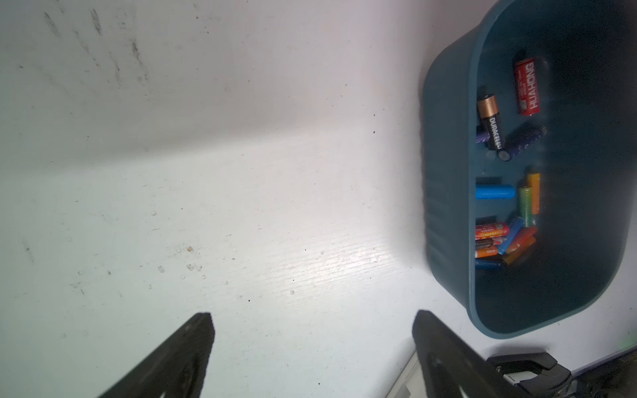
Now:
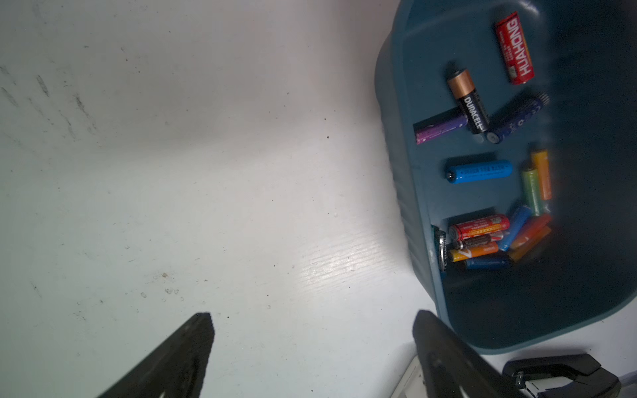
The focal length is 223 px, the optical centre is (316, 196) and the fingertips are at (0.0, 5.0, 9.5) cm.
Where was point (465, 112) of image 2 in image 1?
[488, 130]
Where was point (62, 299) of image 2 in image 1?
[61, 266]
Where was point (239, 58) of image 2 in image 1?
[309, 42]
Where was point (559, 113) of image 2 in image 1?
[552, 144]
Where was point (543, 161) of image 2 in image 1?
[536, 181]
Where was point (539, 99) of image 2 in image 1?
[540, 130]
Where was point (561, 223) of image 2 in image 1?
[543, 235]
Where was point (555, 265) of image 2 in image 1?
[539, 269]
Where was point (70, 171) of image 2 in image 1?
[106, 121]
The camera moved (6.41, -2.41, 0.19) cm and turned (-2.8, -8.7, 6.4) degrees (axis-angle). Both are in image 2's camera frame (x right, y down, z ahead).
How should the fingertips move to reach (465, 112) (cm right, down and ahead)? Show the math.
In image 1: (488, 130)
Lens distortion: small
Corrected for the turn = (488, 130) rotated by (2.8, 8.7, -6.4) degrees = (543, 83)
Parallax in x = 543 − 465 = 78 px
Pixels from centre = 543 − 316 = 227 px
Depth = (focal length × move right − pixels from centre × move ahead) / parallax = (223 × 6.41 − 227 × 0.19) / 78 = (1429.43 − 43.13) / 78 = 1386.3 / 78 = 17.8 cm
Right of the camera ≈ 11.9 cm
Down from the camera ≈ -6.3 cm
Offset = (right, down, depth) − fingertips = (11.9, -6.3, 17.8) − (0.0, 5.0, 9.5) = (11.9, -11.3, 8.3) cm
Between the fingers? no
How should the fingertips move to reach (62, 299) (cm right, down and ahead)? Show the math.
In image 1: (61, 266)
Lens distortion: small
Corrected for the turn = (61, 266) rotated by (2.8, 8.7, -6.4) degrees = (138, 268)
Parallax in x = 138 − 62 = 76 px
Pixels from centre = 138 − 316 = -178 px
Depth = (focal length × move right − pixels from centre × move ahead) / parallax = (223 × 6.41 − (-178) × 0.19) / 76 = (1429.43 − (-33.82)) / 76 = 1463.25 / 76 = 19.3 cm
Right of the camera ≈ -22.0 cm
Down from the camera ≈ 8.3 cm
Offset = (right, down, depth) − fingertips = (-22.0, 8.3, 19.3) − (0.0, 5.0, 9.5) = (-22.0, 3.3, 9.8) cm
Between the fingers? no
